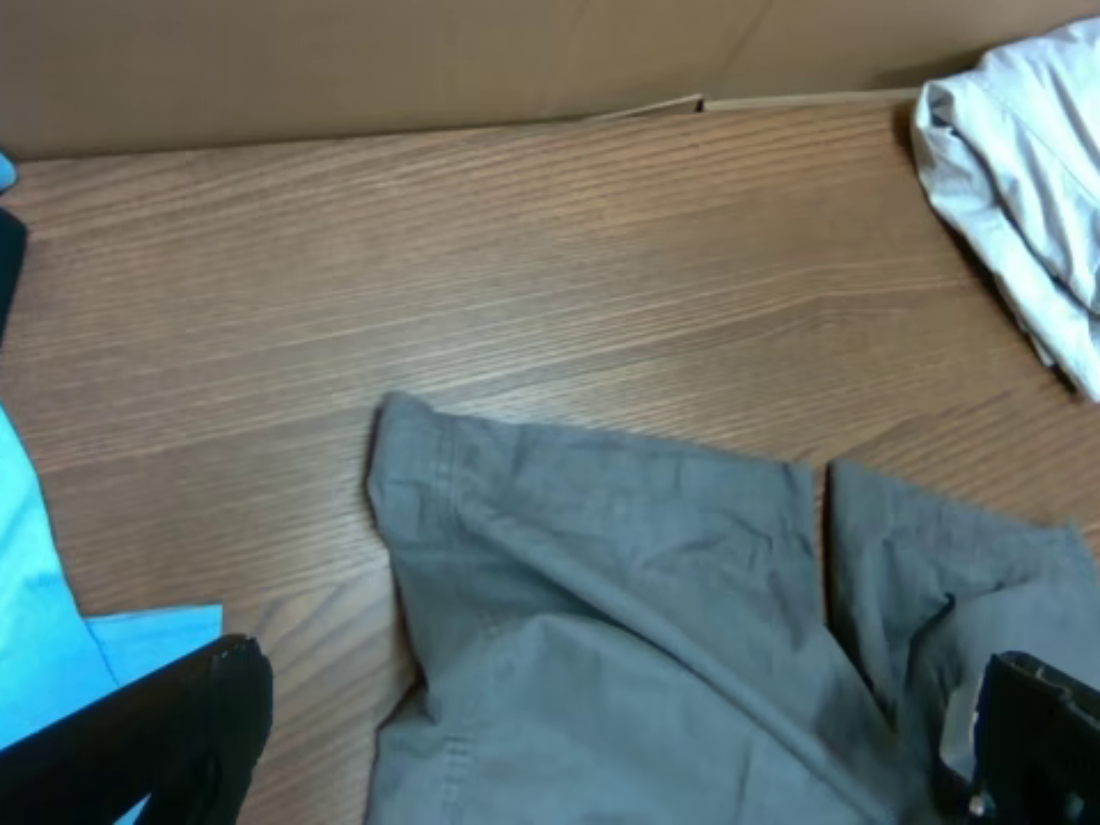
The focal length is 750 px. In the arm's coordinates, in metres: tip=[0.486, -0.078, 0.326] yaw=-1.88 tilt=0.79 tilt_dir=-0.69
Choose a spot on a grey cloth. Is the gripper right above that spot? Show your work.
Grey cloth: at (649, 695)
Where the gripper would land: (407, 629)
Gap right in the picture ≈ 0.136 m
Gap up in the picture ≈ -0.035 m
Picture right, in the arm's axes = (cos(yaw), sin(yaw)) = (cos(-1.88), sin(-1.88)) = (-0.304, -0.953)
Picture up, in the arm's axes = (-sin(yaw), cos(yaw)) = (0.953, -0.304)
Move = gap right × picture right + gap up × picture up = 0.136 × (-0.304, -0.953) + (-0.035) × (0.953, -0.304) = (-0.075, -0.119) m
Target = tip + move = (0.486, -0.078) + (-0.075, -0.119) = (0.411, -0.197) m
Length of the move = √((-0.075)² + (-0.119)²) = 0.141 m
Lined up (within 0.02 m)? 0.141 ≥ 0.02, so no
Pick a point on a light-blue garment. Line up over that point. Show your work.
Light-blue garment: at (12, 663)
Where the gripper would land: (407, 629)
Gap right in the picture ≈ -0.170 m
Gap up in the picture ≈ -0.017 m
Picture right, in the arm's axes = (cos(yaw), sin(yaw)) = (cos(-1.88), sin(-1.88)) = (-0.304, -0.953)
Picture up, in the arm's axes = (-sin(yaw), cos(yaw)) = (0.953, -0.304)
Move = gap right × picture right + gap up × picture up = -0.170 × (-0.304, -0.953) + (-0.017) × (0.953, -0.304) = (0.035, 0.167) m
Target = tip + move = (0.486, -0.078) + (0.035, 0.167) = (0.521, 0.089) m
Length of the move = √(0.035² + 0.167²) = 0.171 m
Lined up before moving (within 0.02 m)? 0.171 ≥ 0.02, so no
